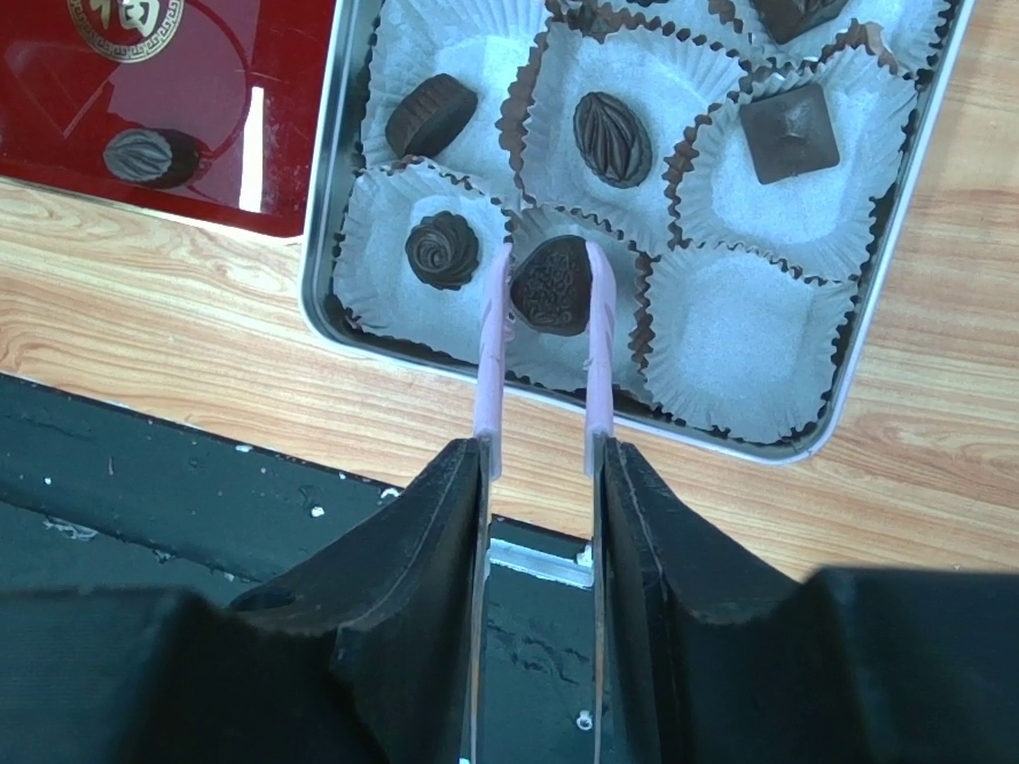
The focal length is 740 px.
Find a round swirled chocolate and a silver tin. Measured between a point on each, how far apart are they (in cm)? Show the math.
Round swirled chocolate: pixel (441, 247), depth ≈ 27.2 cm
Silver tin: pixel (335, 130), depth ≈ 24.8 cm
Offset across the image ≈ 4.9 cm
Depth offset = 27.2 - 24.8 = 2.4 cm
Distance = √(offset across the image² + depth offset²) = √(4.9² + 2.4²) = 5.5 cm
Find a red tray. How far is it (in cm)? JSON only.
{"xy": [14, 61], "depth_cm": 31.6}
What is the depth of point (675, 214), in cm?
24.8
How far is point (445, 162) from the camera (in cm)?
27.4
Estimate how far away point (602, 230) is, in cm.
25.8
